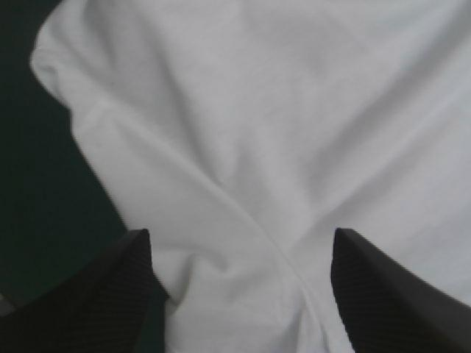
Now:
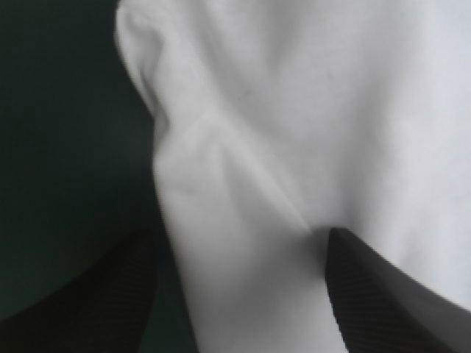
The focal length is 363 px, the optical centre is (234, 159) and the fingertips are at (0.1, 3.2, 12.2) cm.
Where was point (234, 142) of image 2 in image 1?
[117, 113]
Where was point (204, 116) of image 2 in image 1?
[97, 104]
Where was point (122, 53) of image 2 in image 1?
[38, 80]
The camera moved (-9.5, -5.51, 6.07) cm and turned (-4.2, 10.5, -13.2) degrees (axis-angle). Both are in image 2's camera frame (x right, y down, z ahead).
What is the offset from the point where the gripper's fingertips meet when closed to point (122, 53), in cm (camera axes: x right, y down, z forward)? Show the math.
In image 1: (38, 80)
Lens distortion: small
With the camera's turn undone = (38, 80) rotated by (4.2, -10.5, 13.2) degrees = (-33, -18)
Disparity in x = -33 − 122 = -155 px
Pixels from centre = -33 − 234 = -267 px
Depth = (focal length × move right − pixels from centre × move ahead) / disparity = (363 × (-9.5) − (-267) × 6.07) / (-155) = (-3448.5 − (-1620.69)) / (-155) = -1827.81 / (-155) = 11.8 cm
Right of the camera = (x − centre x) × depth / focal length = (122 − 234) × 11.8 / 363 = -3.6 cm
Down from the camera = (y − centre y) × depth / focal length = (53 − 159) × 11.8 / 363 = -3.4 cm
Offset = (right, down, depth) − fingertips = (-3.6, -3.4, 11.8) − (0.1, 3.2, 12.2) = (-3.7, -6.6, -0.4) cm
Between the fingers? no
